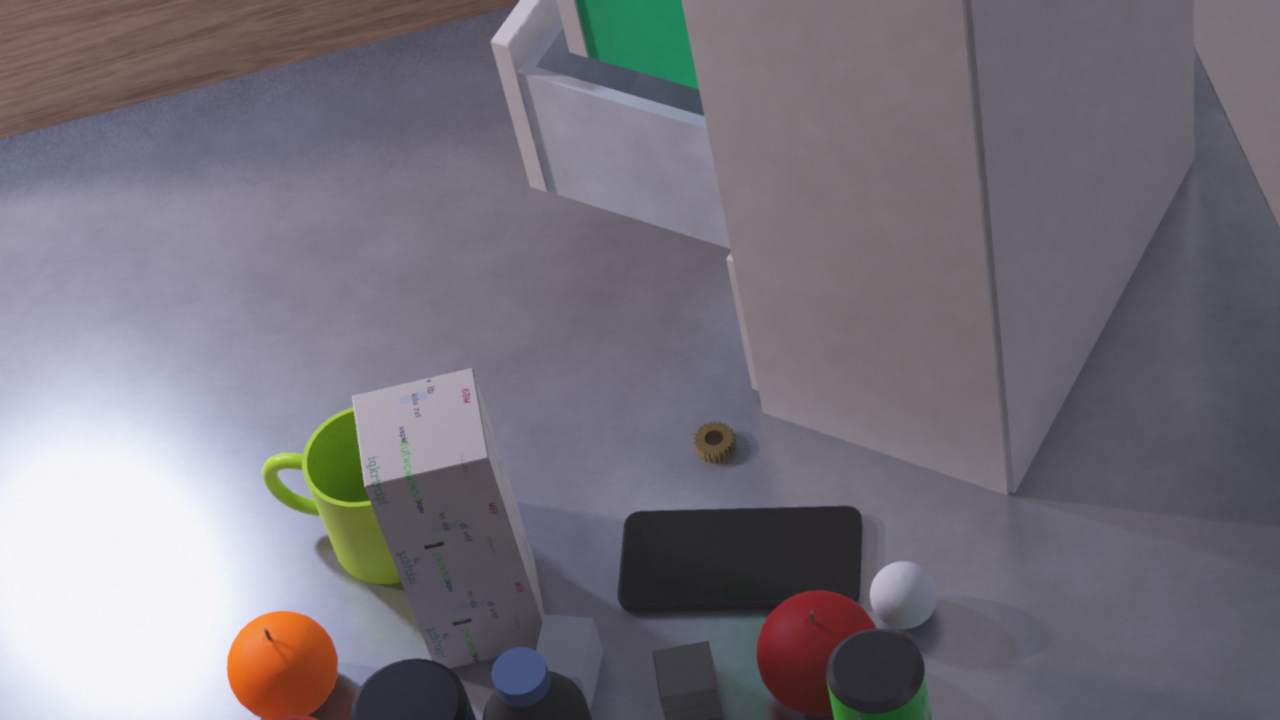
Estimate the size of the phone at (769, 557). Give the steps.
Physical span: about 14.7 cm
Edge pixels: (620, 561), (860, 556)
Apparent span = sqrt((860 - 620)^2 + (561 - 556)^2) = 240 px
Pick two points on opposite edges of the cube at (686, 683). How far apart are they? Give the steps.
Physical span: about 3.4 cm
Edge pixels: (658, 688), (716, 678)
Apparent span = sqrt((716 - 658)^2 + (688 - 678)^2) = 59 px
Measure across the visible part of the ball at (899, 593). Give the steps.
Physical span: about 3.9 cm
Edge pixels: (873, 580), (933, 610)
Apparent span = sqrt((933 - 873)^2 + (610 - 580)^2) = 67 px
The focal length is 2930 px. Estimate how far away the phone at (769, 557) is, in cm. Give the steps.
Distance from the camera = focal length * physical span / apparent span = 2930 * 14.7 / 240 = 179.5 cm
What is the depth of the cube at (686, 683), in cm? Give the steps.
Distance from the camera = focal length * physical span / apparent span = 2930 * 3.4 / 59 = 168.8 cm
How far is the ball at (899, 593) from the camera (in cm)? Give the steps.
Distance from the camera = focal length * physical span / apparent span = 2930 * 3.9 / 67 = 170.6 cm
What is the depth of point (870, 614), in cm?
175.2
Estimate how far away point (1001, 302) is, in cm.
165.1
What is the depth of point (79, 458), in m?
1.92
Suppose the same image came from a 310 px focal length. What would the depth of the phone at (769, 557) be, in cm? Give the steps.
Distance from the camera = focal length * physical span / apparent span = 310 * 14.7 / 240 = 19.0 cm
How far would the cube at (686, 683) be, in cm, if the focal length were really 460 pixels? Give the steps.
Distance from the camera = focal length * physical span / apparent span = 460 * 3.4 / 59 = 26.5 cm
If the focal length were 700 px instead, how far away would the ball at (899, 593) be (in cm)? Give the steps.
Distance from the camera = focal length * physical span / apparent span = 700 * 3.9 / 67 = 40.7 cm
